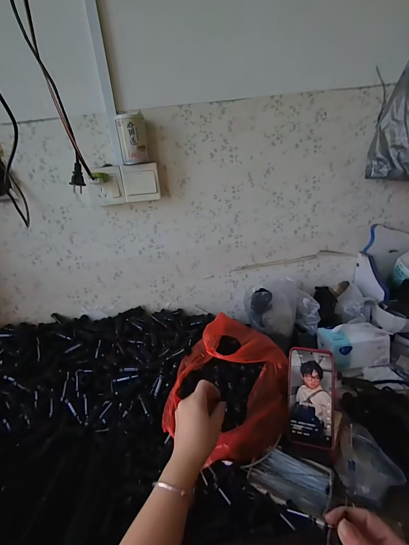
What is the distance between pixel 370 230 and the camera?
81.8 cm

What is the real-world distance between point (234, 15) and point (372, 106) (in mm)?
417

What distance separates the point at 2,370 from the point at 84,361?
0.625 feet

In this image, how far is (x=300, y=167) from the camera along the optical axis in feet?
2.394

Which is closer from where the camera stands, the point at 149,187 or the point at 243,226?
the point at 149,187

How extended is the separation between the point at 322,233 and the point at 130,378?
0.656 m

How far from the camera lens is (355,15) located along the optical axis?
2.113 ft

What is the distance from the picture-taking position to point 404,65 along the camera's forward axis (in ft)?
2.197

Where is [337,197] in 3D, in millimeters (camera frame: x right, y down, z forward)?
(375, -213, 773)

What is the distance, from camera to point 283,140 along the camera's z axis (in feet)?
2.302

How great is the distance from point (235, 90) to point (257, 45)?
0.366 ft

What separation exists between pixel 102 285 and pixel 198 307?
29.1 centimetres

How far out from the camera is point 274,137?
69.5cm

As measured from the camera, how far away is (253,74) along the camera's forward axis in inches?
29.57

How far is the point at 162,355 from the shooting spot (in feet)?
2.170

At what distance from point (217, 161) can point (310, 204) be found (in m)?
0.290

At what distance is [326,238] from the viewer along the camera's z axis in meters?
0.814

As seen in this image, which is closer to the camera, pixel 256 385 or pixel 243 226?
pixel 256 385

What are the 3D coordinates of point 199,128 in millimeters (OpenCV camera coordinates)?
(-11, -351, 668)

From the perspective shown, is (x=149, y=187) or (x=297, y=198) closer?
(x=149, y=187)

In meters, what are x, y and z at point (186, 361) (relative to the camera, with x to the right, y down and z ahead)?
(-0.041, 0.196, 0.601)
